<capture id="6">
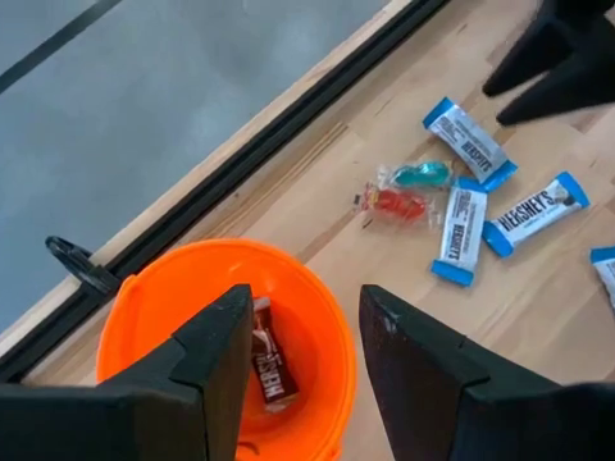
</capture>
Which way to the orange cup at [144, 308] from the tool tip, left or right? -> left
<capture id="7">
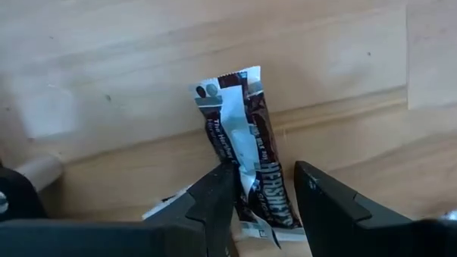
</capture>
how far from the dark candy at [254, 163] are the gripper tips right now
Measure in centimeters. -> 1.8 cm
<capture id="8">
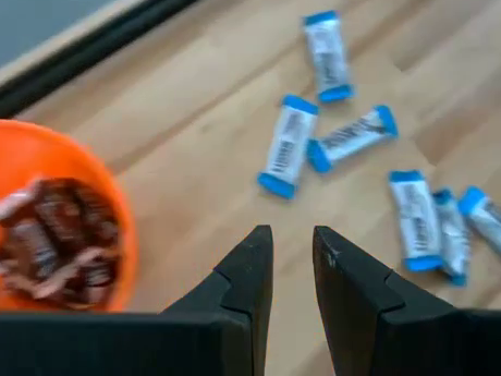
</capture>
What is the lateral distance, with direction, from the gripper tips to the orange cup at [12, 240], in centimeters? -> 19.7 cm to the left
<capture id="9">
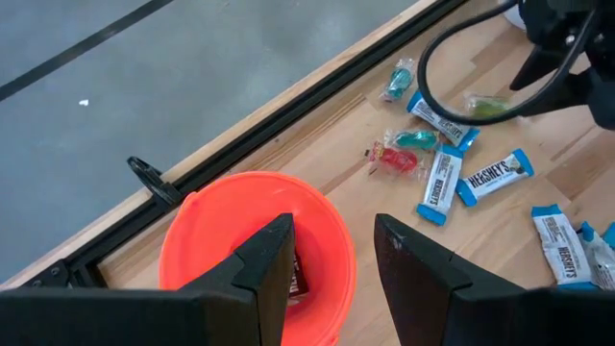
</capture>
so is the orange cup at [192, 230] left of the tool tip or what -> yes
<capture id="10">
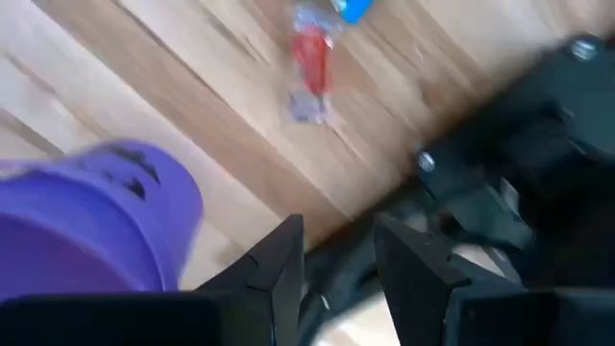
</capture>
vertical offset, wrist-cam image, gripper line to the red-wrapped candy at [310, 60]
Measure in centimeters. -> 5.3 cm up
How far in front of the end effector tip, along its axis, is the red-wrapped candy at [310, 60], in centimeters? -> 12.6 cm
